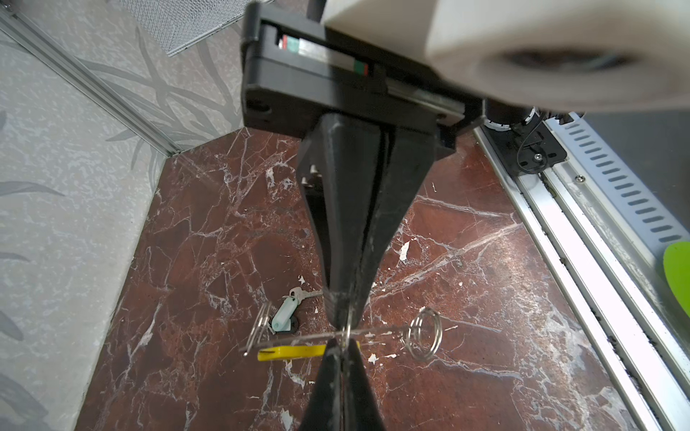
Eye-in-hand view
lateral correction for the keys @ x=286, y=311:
left
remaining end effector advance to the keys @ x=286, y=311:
0.191m
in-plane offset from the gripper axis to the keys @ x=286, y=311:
0.080m left, then 0.183m down
